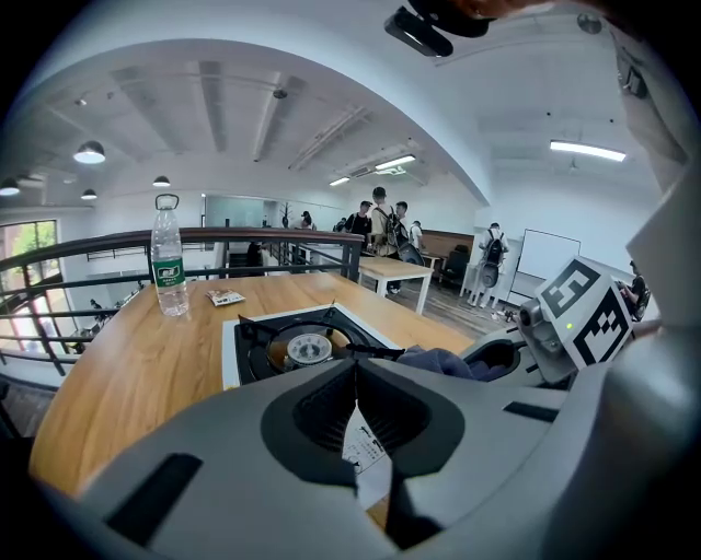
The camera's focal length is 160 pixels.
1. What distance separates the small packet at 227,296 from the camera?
~46 centimetres
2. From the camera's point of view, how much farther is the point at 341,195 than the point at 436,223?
~151 centimetres
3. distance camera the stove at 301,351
~23 centimetres
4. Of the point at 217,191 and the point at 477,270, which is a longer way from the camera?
the point at 217,191
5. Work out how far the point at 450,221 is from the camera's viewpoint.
~375 centimetres
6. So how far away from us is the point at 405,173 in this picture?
~371 centimetres
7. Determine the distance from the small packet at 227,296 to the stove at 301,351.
~40 centimetres
